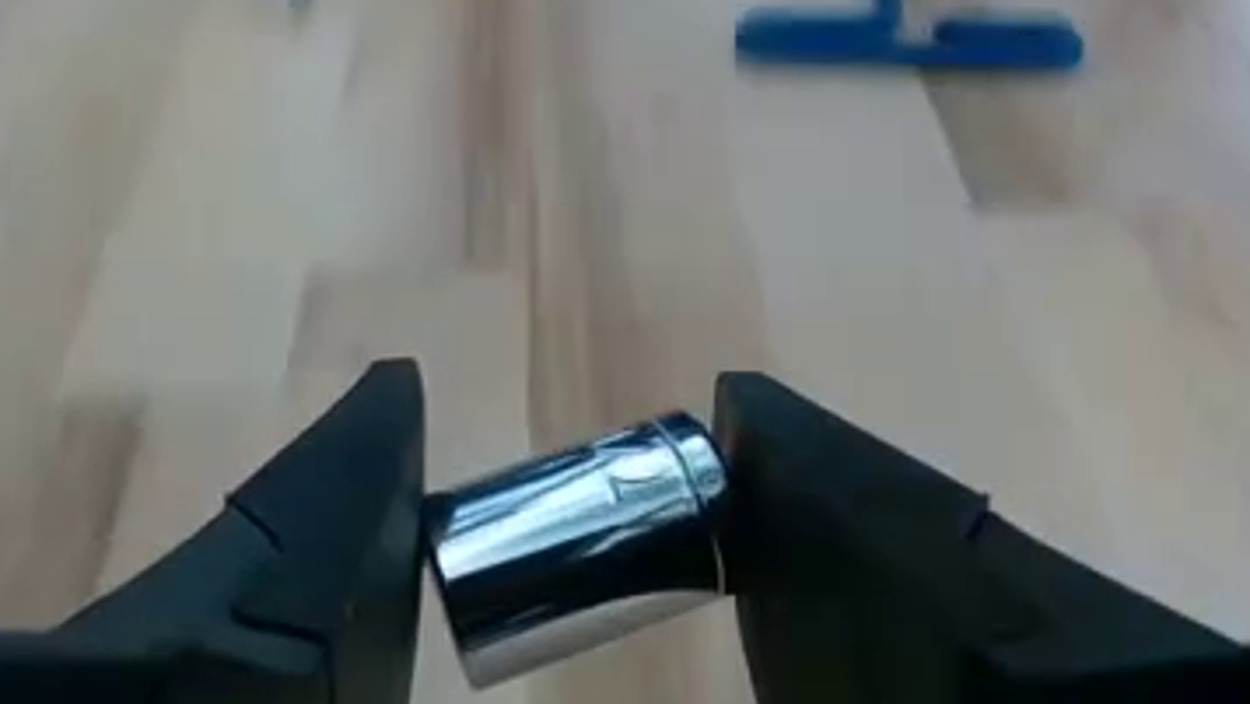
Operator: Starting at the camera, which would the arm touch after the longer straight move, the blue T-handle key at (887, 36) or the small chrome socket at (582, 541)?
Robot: The blue T-handle key
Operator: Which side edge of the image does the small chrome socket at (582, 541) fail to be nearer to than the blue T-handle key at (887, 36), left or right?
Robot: Right
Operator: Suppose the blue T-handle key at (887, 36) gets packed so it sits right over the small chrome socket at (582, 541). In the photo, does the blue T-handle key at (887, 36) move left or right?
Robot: Left
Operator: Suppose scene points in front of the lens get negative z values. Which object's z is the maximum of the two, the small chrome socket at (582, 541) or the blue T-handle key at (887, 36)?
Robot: The small chrome socket
